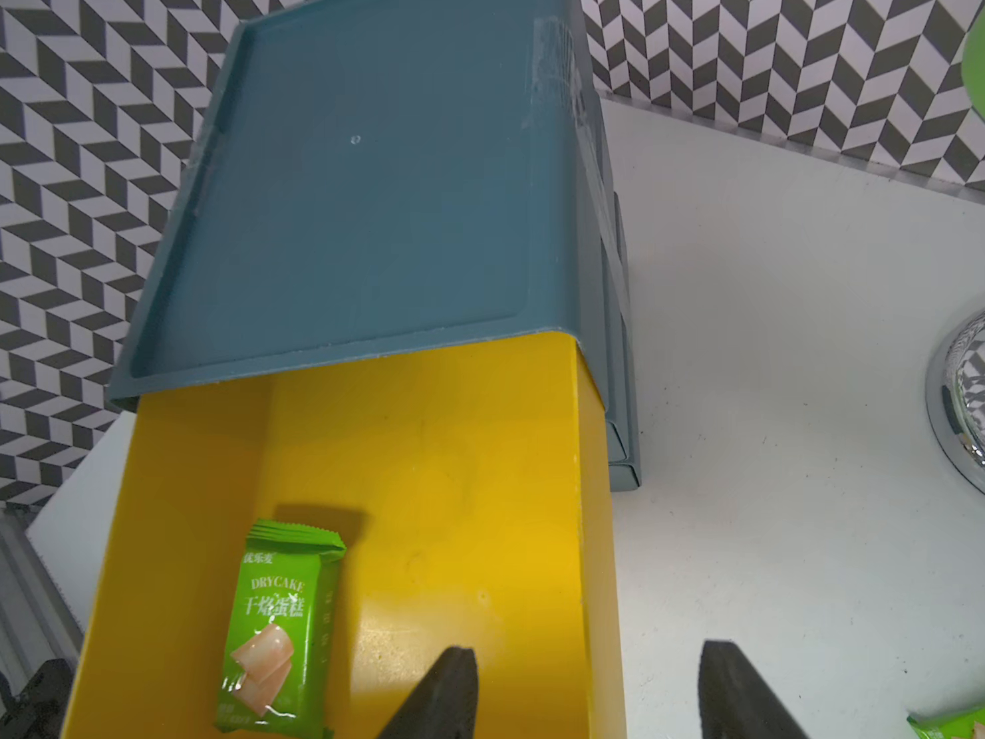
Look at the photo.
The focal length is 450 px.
jaw tip to the yellow drawer at column 462, row 473 distance ... 4.7 inches
the green packet at column 282, row 630 along-axis distance ahead of gripper ... 2.7 inches
required lateral move for the green packet at column 282, row 630 ... left
